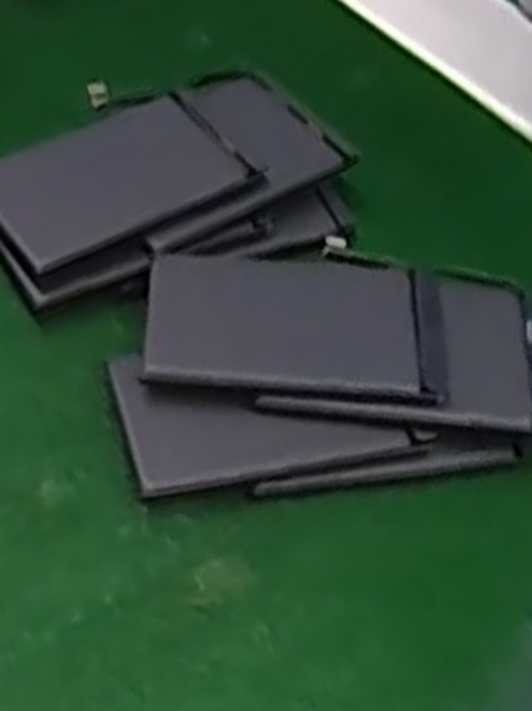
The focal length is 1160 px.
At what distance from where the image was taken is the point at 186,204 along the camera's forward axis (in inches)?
9.97

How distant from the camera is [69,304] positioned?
0.242 meters

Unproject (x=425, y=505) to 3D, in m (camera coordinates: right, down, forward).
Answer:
(0.030, 0.029, 0.224)

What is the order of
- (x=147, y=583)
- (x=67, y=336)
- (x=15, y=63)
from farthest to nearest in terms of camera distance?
(x=15, y=63) → (x=67, y=336) → (x=147, y=583)

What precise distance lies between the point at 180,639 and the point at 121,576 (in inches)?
0.64

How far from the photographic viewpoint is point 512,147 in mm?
308

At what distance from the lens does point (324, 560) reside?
21.5cm

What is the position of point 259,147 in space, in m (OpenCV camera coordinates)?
(-0.002, -0.047, 0.267)

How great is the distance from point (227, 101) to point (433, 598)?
0.128 meters

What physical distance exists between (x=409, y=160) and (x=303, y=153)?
0.130 ft

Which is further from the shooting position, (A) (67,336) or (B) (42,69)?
(B) (42,69)

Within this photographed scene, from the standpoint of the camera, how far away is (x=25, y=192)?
9.74 inches

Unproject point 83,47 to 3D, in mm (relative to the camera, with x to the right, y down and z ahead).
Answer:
(-50, -84, 320)

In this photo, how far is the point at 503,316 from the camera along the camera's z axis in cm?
24.4

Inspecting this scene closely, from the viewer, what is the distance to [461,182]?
0.297m

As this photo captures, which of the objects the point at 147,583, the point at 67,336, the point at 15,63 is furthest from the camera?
the point at 15,63

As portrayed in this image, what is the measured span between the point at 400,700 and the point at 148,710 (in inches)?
1.68

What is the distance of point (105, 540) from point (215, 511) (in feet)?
0.071

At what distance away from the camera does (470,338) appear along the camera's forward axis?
9.28 inches

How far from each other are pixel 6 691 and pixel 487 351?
113mm

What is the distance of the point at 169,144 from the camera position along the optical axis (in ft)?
0.851

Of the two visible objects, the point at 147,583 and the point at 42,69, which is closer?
the point at 147,583
